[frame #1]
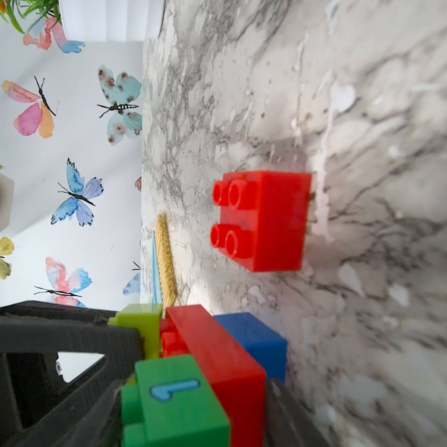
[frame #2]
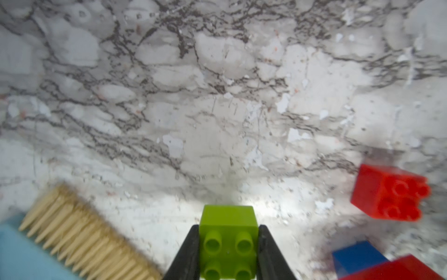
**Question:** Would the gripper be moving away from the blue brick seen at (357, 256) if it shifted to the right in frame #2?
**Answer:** no

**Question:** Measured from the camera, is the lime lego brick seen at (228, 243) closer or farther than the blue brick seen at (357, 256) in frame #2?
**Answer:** closer

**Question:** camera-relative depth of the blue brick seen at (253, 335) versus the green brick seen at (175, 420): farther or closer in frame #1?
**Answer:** farther

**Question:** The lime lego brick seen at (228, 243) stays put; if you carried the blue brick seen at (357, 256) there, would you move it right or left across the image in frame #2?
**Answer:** left

